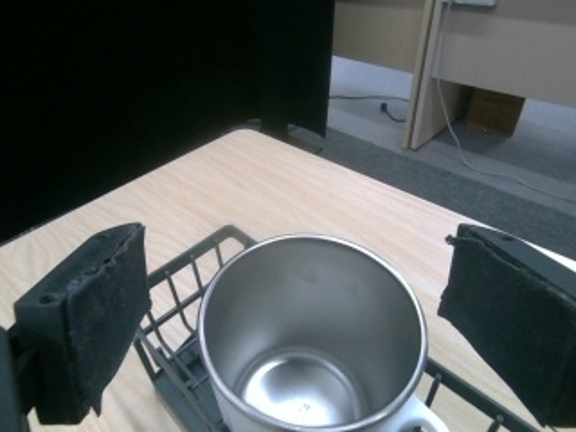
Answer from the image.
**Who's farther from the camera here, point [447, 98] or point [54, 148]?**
point [447, 98]

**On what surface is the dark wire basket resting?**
A light wooden tabletop

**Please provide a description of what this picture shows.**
A metal-lined mug with a white exterior stands in a dark wire basket on a light wooden table, between two black gripper fingers.

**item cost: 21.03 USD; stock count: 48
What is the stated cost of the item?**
21.03 USD

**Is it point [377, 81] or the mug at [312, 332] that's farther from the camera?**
point [377, 81]

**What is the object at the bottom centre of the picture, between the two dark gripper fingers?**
A mug with a metal interior

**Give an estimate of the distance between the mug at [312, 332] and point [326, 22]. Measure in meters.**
1.44 m

